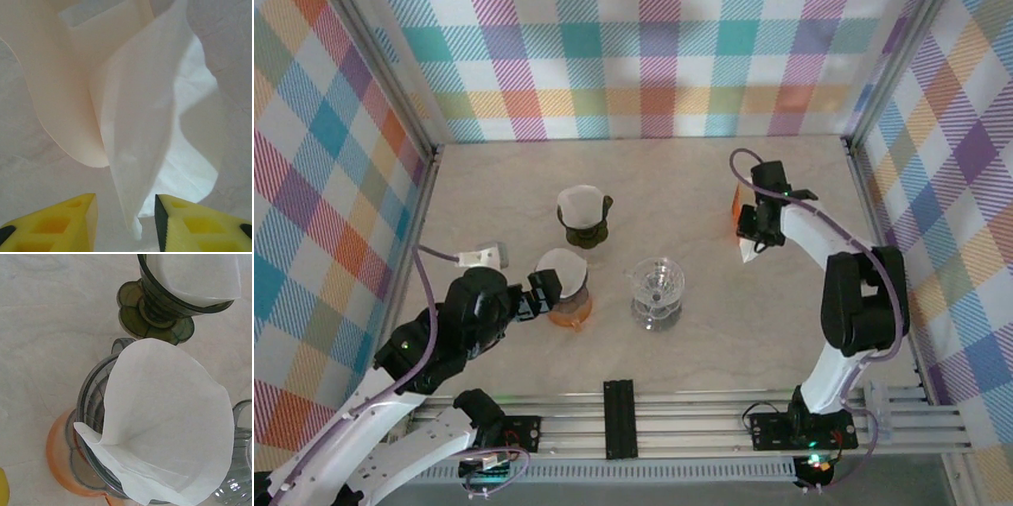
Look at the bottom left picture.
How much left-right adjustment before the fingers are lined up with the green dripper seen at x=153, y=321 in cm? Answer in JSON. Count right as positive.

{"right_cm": 1.2}

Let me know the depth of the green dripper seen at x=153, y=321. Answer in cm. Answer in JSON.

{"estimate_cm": 30.5}

